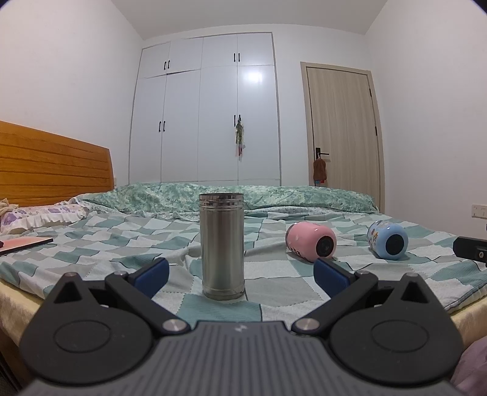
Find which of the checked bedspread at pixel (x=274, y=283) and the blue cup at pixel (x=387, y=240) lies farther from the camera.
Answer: Probably the blue cup.
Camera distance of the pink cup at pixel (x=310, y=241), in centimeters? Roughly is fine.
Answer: 45 cm or so.
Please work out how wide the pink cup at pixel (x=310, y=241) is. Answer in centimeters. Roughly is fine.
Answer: Roughly 8 cm.
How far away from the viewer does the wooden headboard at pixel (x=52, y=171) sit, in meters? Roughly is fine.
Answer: 1.17 m.
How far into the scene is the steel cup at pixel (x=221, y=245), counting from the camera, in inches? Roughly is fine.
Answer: 12 in or so.
